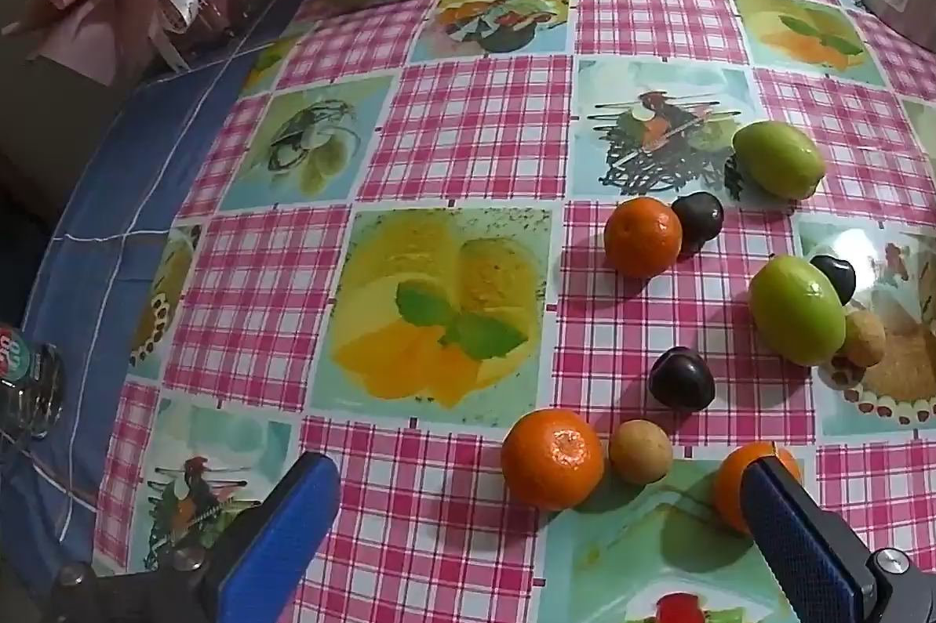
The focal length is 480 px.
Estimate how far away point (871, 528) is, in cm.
16.6
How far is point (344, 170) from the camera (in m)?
0.28
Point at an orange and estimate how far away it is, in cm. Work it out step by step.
Pixel: (551, 450)
Opposite edges: (501, 459), (604, 459)
Size in the image = 604 - 501 = 103 px
Real size ≈ 3.9 cm
Distance = focal length * real size / size in the image = 480 * 3.9 / 103 = 18.2 cm
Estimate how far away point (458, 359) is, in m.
0.23
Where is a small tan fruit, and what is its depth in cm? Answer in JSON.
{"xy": [638, 443], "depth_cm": 18.0}
